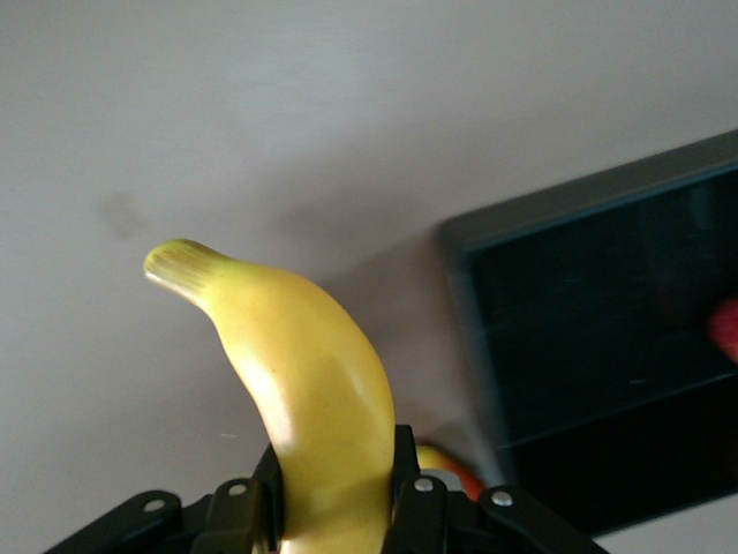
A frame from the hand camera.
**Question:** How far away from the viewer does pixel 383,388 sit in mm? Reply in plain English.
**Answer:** It's about 139 millimetres away.

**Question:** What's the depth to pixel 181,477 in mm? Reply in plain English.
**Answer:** Maybe 376 millimetres.

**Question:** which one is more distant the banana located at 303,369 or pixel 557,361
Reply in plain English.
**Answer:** Pixel 557,361 is more distant.

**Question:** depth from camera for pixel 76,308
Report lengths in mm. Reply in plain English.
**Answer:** Roughly 320 millimetres from the viewpoint.

